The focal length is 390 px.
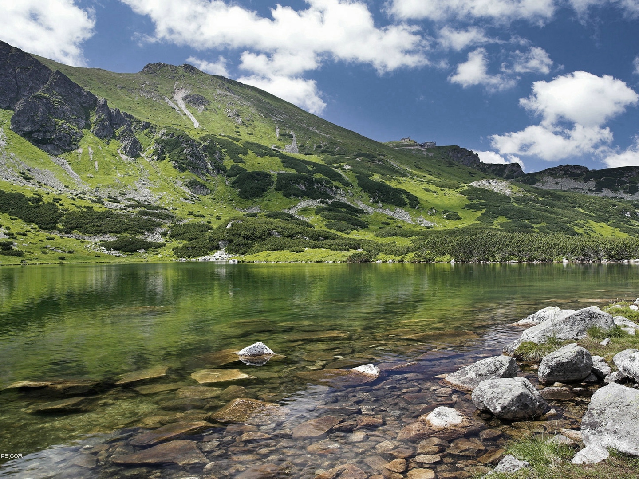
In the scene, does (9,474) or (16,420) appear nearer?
(9,474)

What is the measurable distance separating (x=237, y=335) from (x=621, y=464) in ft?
61.8

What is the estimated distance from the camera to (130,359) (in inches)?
676

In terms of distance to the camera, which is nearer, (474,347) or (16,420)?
(16,420)

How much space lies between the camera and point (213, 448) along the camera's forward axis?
8.98 m

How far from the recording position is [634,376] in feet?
36.4

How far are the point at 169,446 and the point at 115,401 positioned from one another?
426cm

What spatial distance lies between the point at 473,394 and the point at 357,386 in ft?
12.4

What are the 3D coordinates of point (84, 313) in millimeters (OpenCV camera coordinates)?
(-17731, 5689, 30306)

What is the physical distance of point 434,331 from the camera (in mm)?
21960

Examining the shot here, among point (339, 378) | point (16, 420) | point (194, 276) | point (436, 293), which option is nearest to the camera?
point (16, 420)

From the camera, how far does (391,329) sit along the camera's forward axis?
22.8 m

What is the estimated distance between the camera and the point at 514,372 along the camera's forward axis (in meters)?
12.9

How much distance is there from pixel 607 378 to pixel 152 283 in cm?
5553

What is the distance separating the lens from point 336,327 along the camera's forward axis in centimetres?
2400

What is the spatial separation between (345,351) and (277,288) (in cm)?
3146

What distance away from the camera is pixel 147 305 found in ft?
114

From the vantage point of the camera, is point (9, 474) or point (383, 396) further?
point (383, 396)

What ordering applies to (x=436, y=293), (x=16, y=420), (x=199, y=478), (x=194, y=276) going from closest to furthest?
(x=199, y=478), (x=16, y=420), (x=436, y=293), (x=194, y=276)

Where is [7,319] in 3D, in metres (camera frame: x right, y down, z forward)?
(-21.50, 5.59, 27.97)

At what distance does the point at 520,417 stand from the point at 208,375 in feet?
34.7

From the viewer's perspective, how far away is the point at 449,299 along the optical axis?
3643cm

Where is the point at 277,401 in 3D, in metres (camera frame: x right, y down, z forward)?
(-1.26, 4.99, 11.93)
